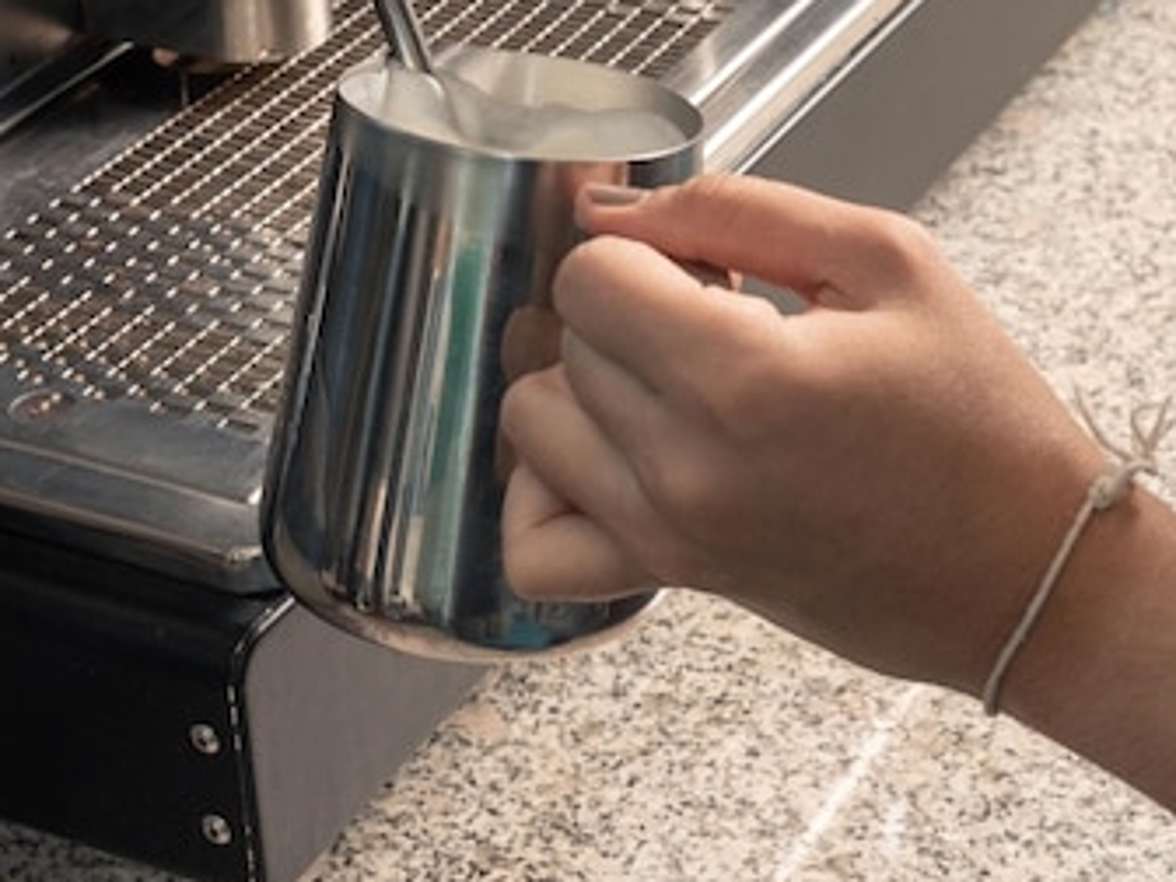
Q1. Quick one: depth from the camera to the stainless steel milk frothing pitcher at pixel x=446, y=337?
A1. 92.4 cm.

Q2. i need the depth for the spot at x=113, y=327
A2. 120.3 cm.

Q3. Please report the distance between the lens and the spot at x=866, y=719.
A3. 121.9 cm.

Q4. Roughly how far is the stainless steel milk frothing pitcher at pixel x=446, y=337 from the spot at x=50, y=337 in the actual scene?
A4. 29.5 cm.

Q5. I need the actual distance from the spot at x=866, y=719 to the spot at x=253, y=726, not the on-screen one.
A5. 19.6 cm.

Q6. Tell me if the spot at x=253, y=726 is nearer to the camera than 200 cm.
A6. Yes.

